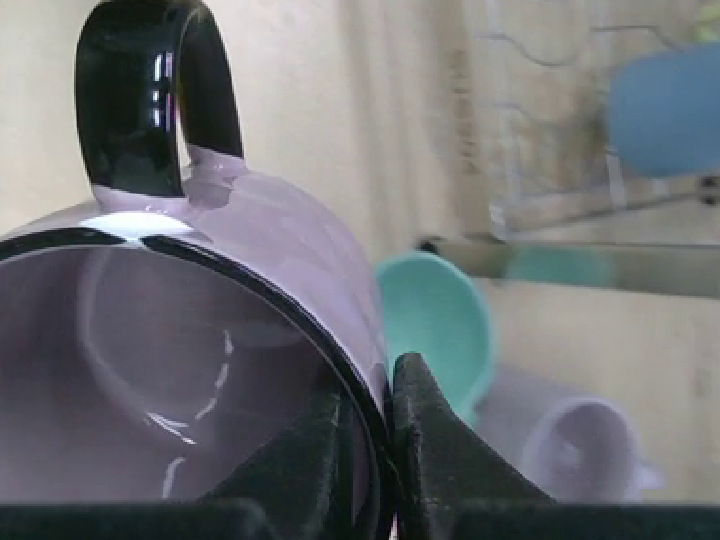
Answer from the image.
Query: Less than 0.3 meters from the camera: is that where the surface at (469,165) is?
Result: no
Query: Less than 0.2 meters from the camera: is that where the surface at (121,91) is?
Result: yes
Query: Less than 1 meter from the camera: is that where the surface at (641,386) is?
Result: yes
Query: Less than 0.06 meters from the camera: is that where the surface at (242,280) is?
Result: no
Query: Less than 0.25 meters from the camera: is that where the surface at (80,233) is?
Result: yes
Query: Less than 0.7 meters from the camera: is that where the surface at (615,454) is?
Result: yes
